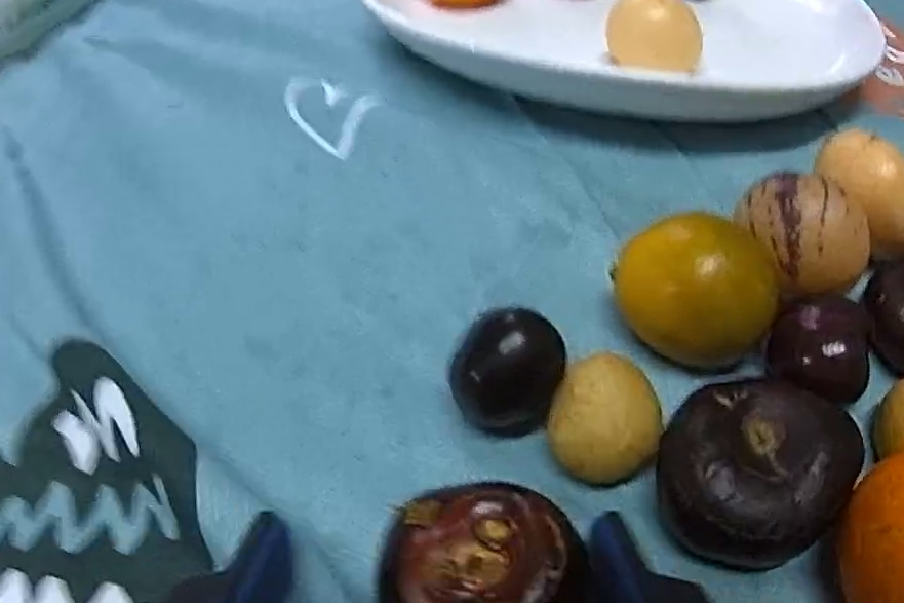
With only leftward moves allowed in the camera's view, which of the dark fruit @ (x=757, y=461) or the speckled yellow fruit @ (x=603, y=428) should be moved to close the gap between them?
the dark fruit
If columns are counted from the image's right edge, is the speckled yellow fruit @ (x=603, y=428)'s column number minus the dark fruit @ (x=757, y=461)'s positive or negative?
positive
